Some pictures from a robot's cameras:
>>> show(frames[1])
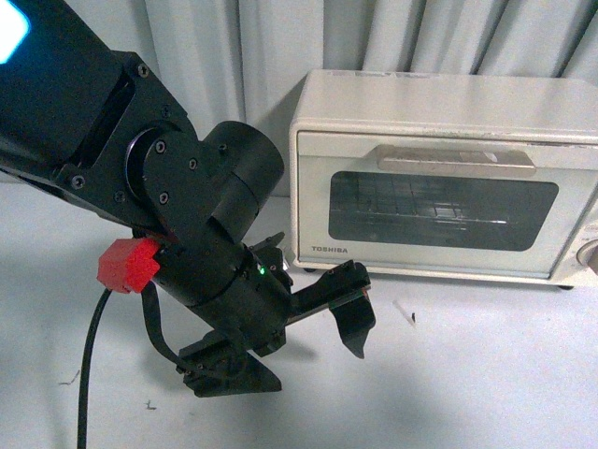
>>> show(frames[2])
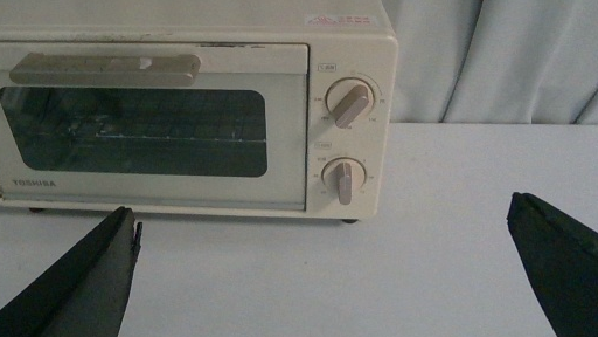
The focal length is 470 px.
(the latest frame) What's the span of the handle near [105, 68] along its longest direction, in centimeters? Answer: The true length of the handle near [105, 68], not its pixel size, is 13.5 centimeters.
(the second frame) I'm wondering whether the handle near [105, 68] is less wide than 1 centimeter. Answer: no
